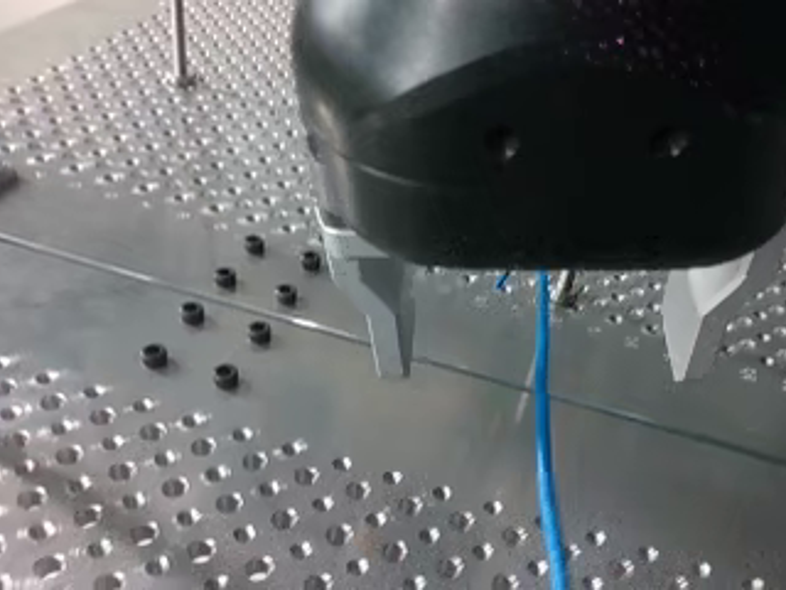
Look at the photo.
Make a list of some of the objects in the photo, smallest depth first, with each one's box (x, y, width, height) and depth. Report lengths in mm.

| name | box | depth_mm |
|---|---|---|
| black screw | [140, 344, 27, 25] | 303 |
| black screw | [214, 364, 24, 27] | 308 |
| black screw | [248, 322, 25, 25] | 326 |
| black screw | [182, 302, 22, 25] | 327 |
| black screw | [275, 285, 22, 22] | 350 |
| black screw | [214, 268, 22, 22] | 351 |
| black screw | [302, 251, 20, 22] | 373 |
| metal post | [553, 270, 24, 37] | 394 |
| metal post | [169, 0, 25, 88] | 501 |

